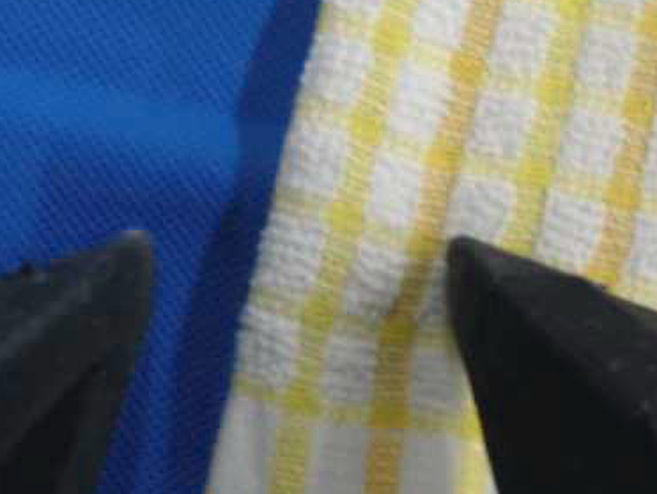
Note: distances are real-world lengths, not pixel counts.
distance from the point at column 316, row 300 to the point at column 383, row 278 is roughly 1 centimetre
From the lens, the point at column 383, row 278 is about 16 centimetres away.
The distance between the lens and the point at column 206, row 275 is 16 centimetres.
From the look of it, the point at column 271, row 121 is 17 centimetres from the camera.
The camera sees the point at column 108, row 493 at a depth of 16 centimetres.
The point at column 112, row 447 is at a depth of 16 centimetres.
